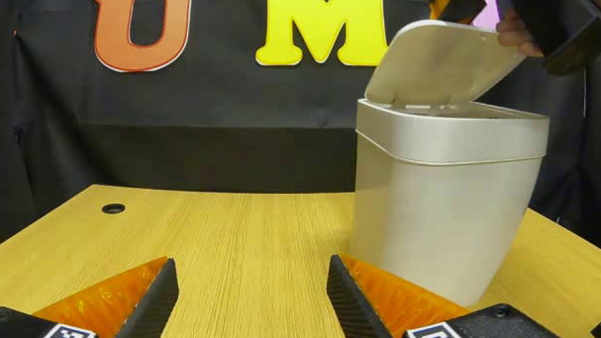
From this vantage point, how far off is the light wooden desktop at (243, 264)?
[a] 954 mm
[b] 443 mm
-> b
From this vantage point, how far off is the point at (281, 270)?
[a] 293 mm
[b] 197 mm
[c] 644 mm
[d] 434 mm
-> d
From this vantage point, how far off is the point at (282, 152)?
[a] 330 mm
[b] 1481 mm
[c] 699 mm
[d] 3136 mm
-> c
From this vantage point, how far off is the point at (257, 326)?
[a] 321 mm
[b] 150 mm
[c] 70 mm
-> a
